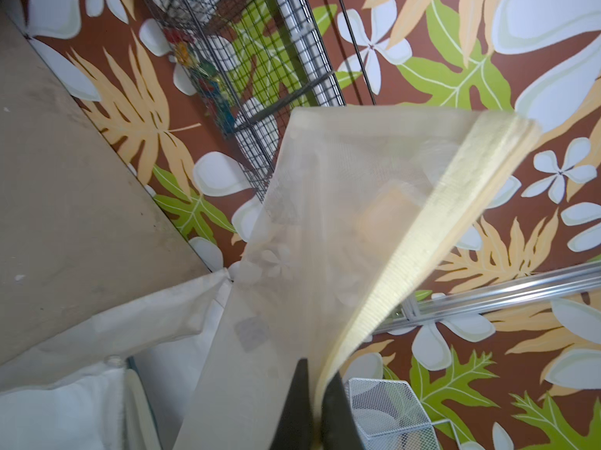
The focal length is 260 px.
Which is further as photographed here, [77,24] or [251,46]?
[77,24]

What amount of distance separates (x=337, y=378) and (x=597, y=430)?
0.482 metres

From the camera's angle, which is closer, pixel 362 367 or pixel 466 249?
pixel 466 249

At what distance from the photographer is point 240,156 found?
0.465 metres

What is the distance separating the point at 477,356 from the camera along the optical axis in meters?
0.453

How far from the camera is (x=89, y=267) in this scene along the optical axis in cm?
39.0

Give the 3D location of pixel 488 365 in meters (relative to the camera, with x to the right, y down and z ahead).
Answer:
(0.327, 0.227, 0.433)

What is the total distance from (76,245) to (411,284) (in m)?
0.461

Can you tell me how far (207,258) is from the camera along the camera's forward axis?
59.7 centimetres

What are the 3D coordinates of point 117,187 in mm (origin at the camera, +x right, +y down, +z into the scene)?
(-313, -61, 465)

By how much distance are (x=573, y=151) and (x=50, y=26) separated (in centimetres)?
79.9

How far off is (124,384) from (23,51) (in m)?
0.496

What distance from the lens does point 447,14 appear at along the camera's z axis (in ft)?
1.031

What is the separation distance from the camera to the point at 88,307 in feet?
1.228

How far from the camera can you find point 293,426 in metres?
0.064

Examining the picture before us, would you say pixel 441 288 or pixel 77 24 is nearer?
pixel 77 24

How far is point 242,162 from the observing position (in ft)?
1.544
